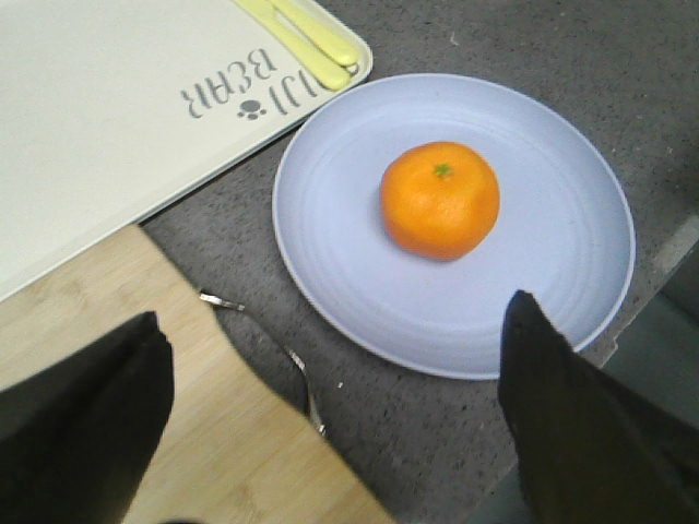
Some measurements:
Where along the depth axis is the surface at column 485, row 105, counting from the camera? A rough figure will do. 15 inches
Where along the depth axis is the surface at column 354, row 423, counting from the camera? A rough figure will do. 12 inches
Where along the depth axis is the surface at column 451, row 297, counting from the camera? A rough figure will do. 13 inches
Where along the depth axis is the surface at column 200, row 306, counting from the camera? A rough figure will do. 12 inches
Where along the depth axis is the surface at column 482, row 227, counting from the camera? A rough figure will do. 12 inches
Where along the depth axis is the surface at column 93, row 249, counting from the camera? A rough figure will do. 13 inches
